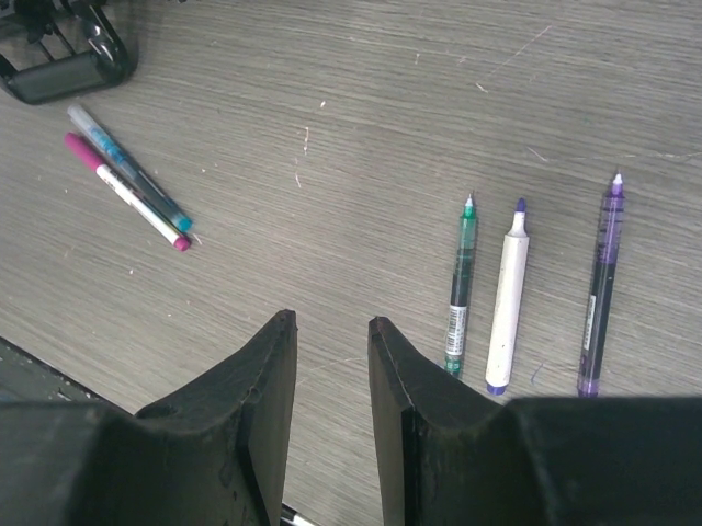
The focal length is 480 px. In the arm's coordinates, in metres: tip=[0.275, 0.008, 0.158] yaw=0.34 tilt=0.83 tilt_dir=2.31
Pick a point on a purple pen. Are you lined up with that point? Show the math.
Purple pen: at (611, 203)
Spot straight below the gripper: (430, 269)
Error right in the image ≈ 0.092 m
Error up in the image ≈ 0.039 m
Image right, in the arm's axes = (cos(yaw), sin(yaw)) = (cos(0.34), sin(0.34)) = (0.943, 0.333)
Image up, in the arm's axes = (-sin(yaw), cos(yaw)) = (-0.333, 0.943)
Move = error right × image right + error up × image up = 0.092 × (0.943, 0.333) + 0.039 × (-0.333, 0.943) = (0.074, 0.067) m
Goal = tip + move = (0.275, 0.008) + (0.074, 0.067) = (0.349, 0.075) m
Distance to move = √(0.074² + 0.067²) = 0.100 m
Lined up (within 0.02 m)? 0.100 ≥ 0.02, so no
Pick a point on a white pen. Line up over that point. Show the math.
White pen: at (514, 240)
Spot straight below the gripper: (430, 269)
Error right in the image ≈ 0.047 m
Error up in the image ≈ 0.019 m
Image right, in the arm's axes = (cos(yaw), sin(yaw)) = (cos(0.34), sin(0.34)) = (0.943, 0.333)
Image up, in the arm's axes = (-sin(yaw), cos(yaw)) = (-0.333, 0.943)
Move = error right × image right + error up × image up = 0.047 × (0.943, 0.333) + 0.019 × (-0.333, 0.943) = (0.038, 0.034) m
Goal = tip + move = (0.275, 0.008) + (0.038, 0.034) = (0.313, 0.042) m
Distance to move = √(0.038² + 0.034²) = 0.051 m
Lined up before moving (within 0.02 m)? 0.051 ≥ 0.02, so no
